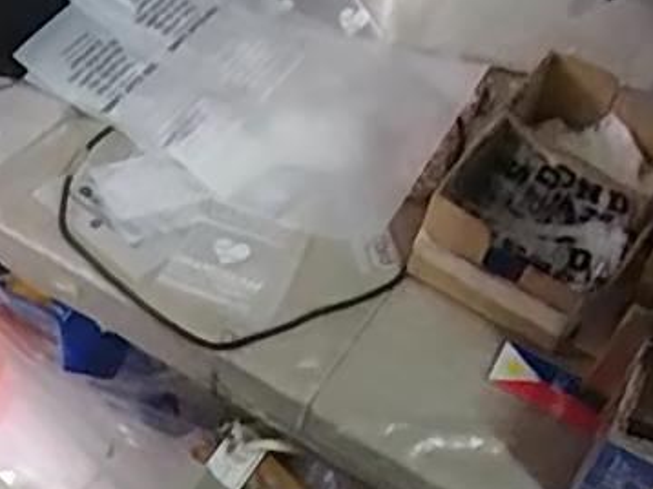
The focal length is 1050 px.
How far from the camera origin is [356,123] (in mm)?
728

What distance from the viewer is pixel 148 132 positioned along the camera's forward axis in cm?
70.7

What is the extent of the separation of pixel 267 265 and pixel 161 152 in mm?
121

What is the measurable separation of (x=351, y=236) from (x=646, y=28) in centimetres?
26.9

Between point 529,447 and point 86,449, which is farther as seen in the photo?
point 86,449

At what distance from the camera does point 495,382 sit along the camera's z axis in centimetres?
60.1

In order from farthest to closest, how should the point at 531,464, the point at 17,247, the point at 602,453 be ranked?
the point at 17,247 > the point at 531,464 > the point at 602,453

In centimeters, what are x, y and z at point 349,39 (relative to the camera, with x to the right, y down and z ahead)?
(1.7, -15.3, 78.3)

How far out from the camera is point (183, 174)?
2.269 feet

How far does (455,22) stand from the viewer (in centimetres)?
77.6

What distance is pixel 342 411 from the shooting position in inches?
22.80

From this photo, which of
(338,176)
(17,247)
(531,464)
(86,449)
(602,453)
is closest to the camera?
(602,453)

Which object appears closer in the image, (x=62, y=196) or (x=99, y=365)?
(x=62, y=196)

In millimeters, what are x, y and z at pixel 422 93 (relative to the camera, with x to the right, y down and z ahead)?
(68, -107, 749)

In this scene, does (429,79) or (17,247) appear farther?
(429,79)

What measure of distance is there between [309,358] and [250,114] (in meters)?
0.214

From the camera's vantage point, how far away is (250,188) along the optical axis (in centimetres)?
68.6

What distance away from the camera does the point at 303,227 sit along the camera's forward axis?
0.668m

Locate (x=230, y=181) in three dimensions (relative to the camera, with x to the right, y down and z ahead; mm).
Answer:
(-63, -41, 690)

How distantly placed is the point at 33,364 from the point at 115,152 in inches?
8.28

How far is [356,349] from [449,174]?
0.139 meters

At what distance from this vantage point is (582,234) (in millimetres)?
653

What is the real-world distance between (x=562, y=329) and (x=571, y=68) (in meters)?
0.199
